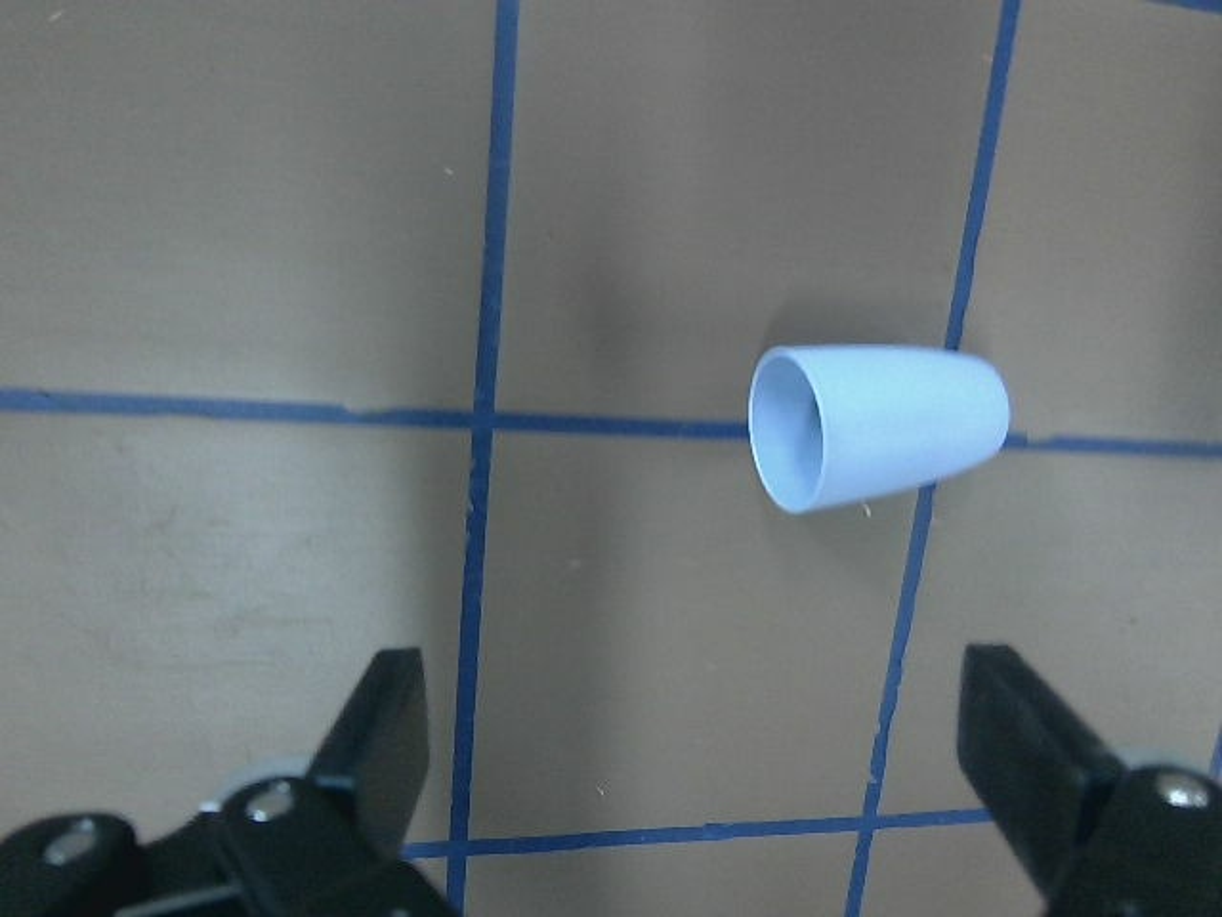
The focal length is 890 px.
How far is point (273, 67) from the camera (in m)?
0.38
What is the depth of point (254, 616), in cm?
43.4
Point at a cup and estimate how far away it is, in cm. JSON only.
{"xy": [850, 425], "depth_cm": 39.5}
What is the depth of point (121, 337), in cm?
39.4
